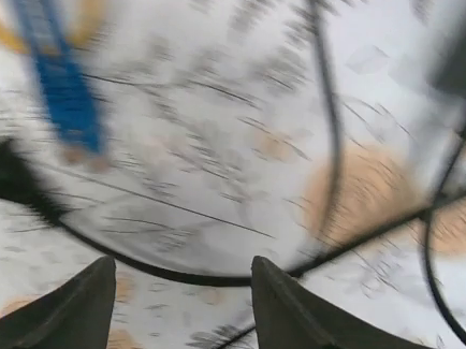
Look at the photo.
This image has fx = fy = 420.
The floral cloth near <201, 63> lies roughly 81 mm from the fingertips.
